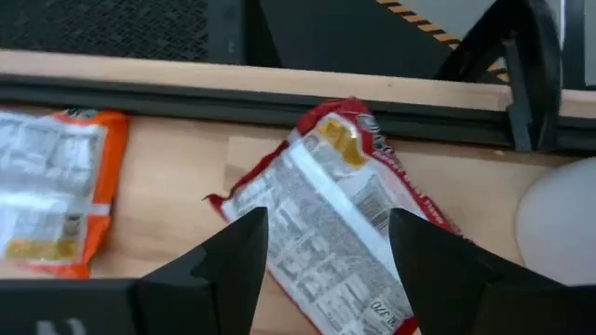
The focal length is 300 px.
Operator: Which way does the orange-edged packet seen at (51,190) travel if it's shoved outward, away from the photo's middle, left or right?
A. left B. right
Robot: A
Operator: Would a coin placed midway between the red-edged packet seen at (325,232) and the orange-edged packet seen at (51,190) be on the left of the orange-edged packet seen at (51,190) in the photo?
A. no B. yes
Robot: A
